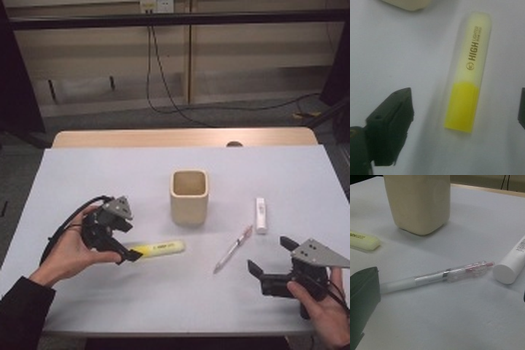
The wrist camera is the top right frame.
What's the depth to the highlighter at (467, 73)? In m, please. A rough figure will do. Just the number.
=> 0.14
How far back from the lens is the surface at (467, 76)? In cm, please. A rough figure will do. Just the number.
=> 14
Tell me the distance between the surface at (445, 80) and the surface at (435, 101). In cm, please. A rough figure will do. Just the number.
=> 2
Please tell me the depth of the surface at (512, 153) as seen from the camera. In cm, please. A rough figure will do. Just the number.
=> 13
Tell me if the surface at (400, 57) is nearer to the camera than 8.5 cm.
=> No.
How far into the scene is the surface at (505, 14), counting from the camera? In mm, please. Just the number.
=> 170
